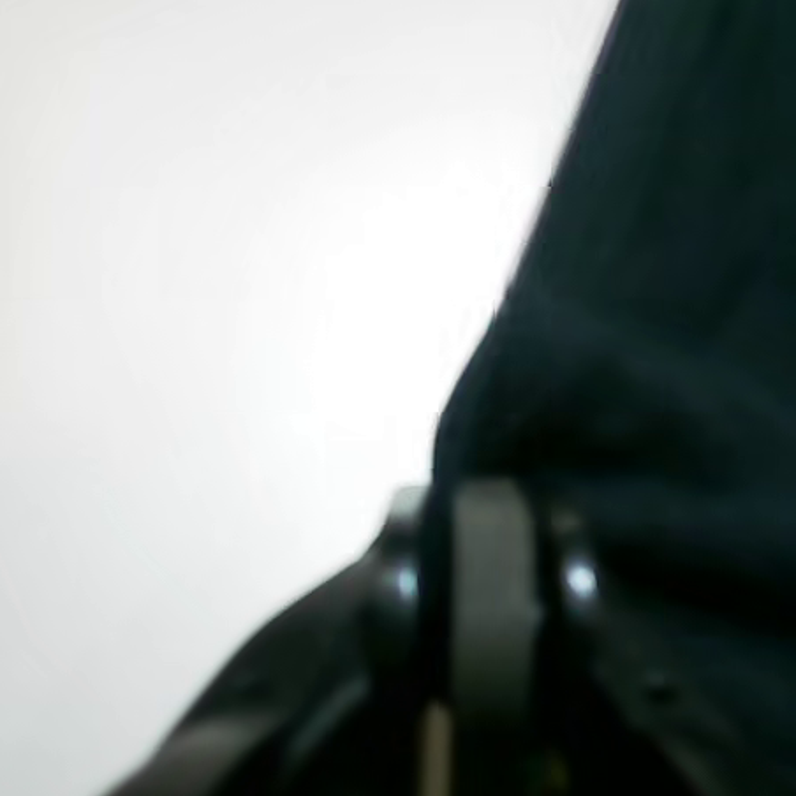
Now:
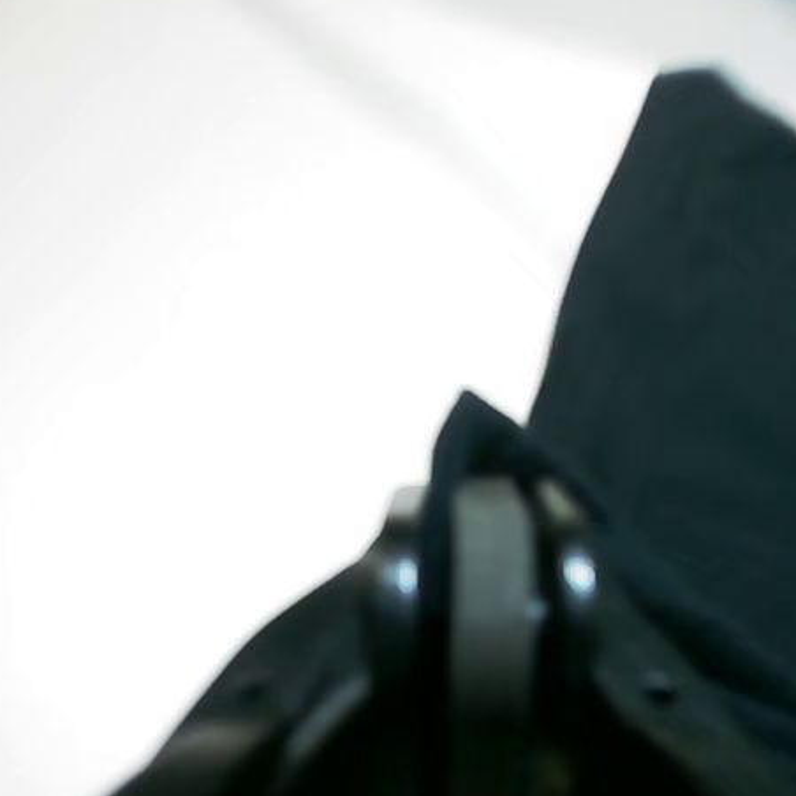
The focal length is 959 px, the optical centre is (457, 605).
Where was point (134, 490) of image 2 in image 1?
out of view
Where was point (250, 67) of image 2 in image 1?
out of view
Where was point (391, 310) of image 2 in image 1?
out of view
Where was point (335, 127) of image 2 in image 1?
out of view
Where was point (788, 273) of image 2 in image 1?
out of view
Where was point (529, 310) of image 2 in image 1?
out of view
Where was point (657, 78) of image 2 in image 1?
out of view
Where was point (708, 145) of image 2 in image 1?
out of view
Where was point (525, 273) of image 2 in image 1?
out of view
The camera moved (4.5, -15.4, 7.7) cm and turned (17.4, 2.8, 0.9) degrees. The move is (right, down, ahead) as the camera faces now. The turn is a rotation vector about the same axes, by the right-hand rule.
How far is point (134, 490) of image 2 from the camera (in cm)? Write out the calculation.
Same point in image 1: out of view, so can't triangulate
Estimated depth: about 26.1 cm
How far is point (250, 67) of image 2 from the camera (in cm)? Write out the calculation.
Same point in image 1: out of view, so can't triangulate
Estimated depth: about 42.6 cm
